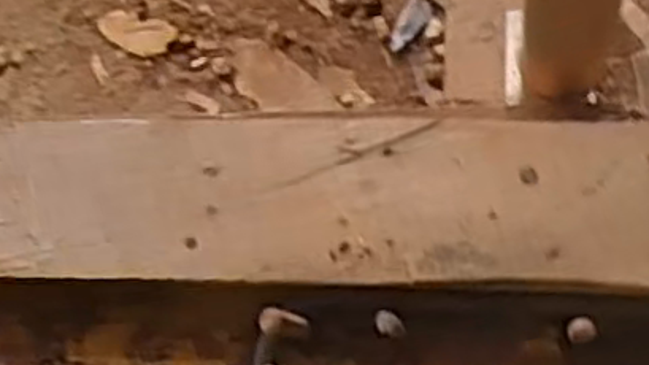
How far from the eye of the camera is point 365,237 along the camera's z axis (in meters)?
0.37

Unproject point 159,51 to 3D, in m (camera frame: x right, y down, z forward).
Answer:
(-0.200, -0.159, 1.289)

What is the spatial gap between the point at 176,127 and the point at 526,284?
14.0cm

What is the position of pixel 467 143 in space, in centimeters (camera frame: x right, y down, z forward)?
(5.1, -1.4, 37.0)

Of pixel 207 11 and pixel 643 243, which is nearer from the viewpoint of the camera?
pixel 643 243

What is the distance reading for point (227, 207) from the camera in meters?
0.38

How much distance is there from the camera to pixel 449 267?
14.29 inches

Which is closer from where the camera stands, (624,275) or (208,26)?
(624,275)

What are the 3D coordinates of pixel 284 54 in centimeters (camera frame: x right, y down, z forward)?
(-4.7, -15.3, 126.4)

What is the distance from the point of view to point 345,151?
0.38 meters

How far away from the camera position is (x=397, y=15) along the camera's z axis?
124.6cm

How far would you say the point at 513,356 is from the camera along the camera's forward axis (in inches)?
14.60

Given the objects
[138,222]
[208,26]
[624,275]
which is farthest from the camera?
[208,26]

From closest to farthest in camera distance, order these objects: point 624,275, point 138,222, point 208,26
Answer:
point 624,275 < point 138,222 < point 208,26

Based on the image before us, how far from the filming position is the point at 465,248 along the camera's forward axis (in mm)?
363

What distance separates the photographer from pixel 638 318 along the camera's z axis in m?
0.35

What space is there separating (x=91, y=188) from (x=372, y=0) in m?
0.91

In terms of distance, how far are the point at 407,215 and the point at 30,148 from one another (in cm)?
14.6

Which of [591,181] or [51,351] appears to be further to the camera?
[51,351]

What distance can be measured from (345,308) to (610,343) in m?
0.10

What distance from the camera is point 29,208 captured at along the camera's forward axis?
0.40 metres

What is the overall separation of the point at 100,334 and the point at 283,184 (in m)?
0.09
